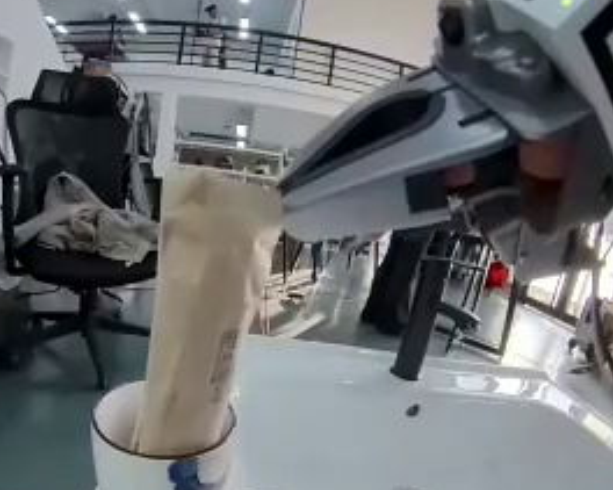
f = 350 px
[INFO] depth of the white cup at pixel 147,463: 5 in.
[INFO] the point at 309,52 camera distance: 234 in.
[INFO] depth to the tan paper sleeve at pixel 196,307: 5 in.
